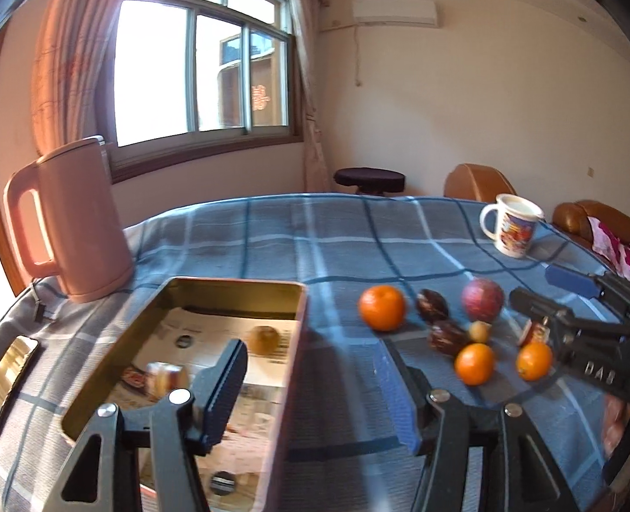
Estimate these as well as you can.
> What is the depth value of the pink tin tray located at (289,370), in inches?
Looking through the camera, the pink tin tray located at (289,370) is about 5.8 inches away.
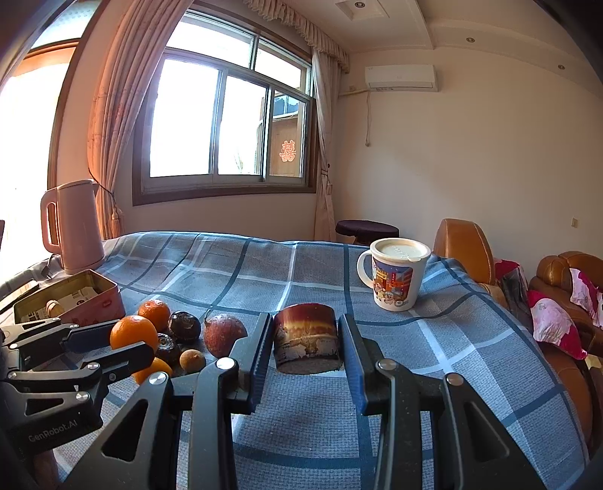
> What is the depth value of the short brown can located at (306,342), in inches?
Looking through the camera, the short brown can located at (306,342) is about 3.9 inches away.
